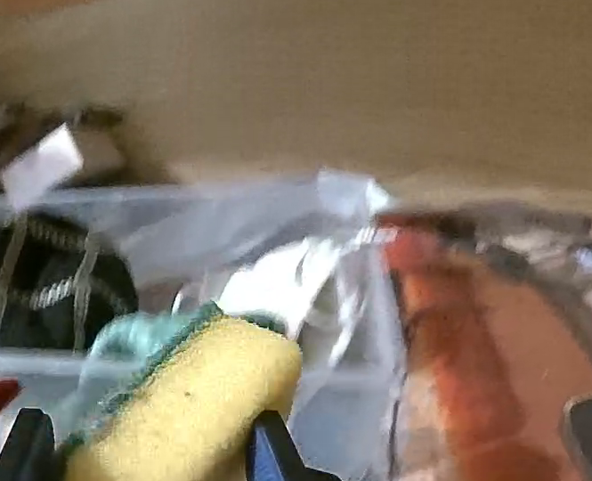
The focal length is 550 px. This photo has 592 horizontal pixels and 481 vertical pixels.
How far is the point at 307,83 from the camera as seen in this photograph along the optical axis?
1.284ft

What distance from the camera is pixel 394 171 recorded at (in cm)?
41.4

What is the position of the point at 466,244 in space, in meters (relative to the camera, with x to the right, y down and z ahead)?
(0.135, 0.001, 0.420)

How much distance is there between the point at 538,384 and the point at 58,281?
0.26 meters

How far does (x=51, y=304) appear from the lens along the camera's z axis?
0.26m

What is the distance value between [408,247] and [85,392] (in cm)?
27.9

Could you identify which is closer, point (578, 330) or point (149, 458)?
point (149, 458)

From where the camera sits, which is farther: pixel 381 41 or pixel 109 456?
pixel 381 41

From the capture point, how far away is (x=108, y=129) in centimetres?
42.1

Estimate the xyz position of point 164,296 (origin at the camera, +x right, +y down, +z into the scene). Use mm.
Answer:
(-85, 36, 346)

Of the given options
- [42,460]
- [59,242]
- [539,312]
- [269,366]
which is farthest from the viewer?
[539,312]

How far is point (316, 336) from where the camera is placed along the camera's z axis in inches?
9.18

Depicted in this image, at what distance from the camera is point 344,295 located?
241 millimetres

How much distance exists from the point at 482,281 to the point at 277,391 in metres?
0.28

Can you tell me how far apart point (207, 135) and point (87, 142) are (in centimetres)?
9.3

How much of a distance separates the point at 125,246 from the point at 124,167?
10.0 cm

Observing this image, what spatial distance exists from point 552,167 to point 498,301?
128 mm

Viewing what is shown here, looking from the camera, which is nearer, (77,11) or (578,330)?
(578,330)

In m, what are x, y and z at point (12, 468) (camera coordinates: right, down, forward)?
(-0.047, 0.040, 0.079)

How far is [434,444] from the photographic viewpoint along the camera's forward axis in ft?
0.79

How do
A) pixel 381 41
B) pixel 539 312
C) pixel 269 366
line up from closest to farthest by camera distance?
pixel 269 366
pixel 539 312
pixel 381 41

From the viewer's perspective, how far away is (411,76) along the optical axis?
37.9 centimetres

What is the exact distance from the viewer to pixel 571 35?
0.34m
